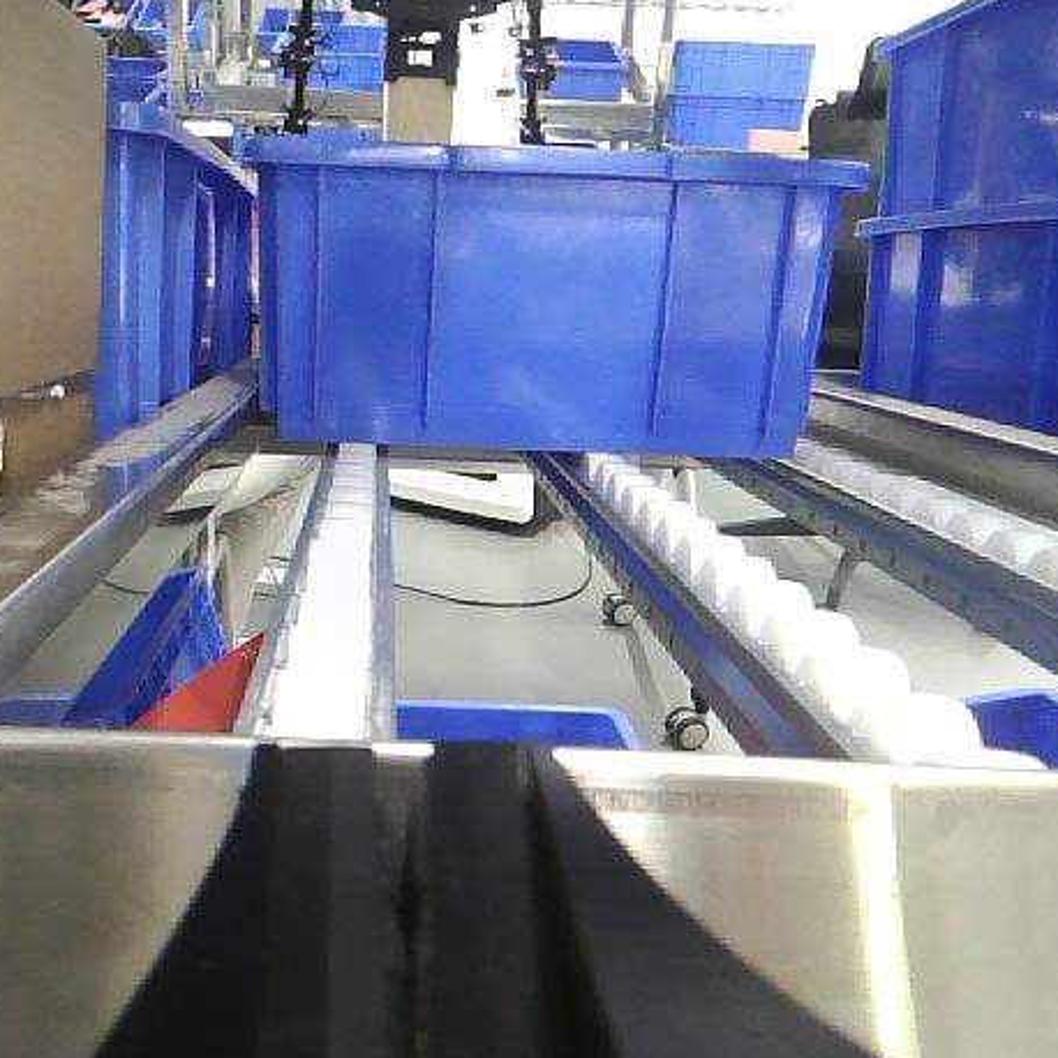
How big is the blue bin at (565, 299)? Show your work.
Physical size: about 33.2 cm
Edge pixels: (263, 287), (822, 310)
Size in the image = sqrt((822 - 263)^2 + (310 - 287)^2) = 559 px
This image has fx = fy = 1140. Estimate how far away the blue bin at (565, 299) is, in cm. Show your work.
Distance from the camera = focal length * physical size / size in the image = 1140 * 33.2 / 559 = 67.7 cm
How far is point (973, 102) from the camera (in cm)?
85.6
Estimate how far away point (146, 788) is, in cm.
19.7
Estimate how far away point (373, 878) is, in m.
0.090
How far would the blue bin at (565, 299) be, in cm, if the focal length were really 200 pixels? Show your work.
Distance from the camera = focal length * physical size / size in the image = 200 * 33.2 / 559 = 11.9 cm
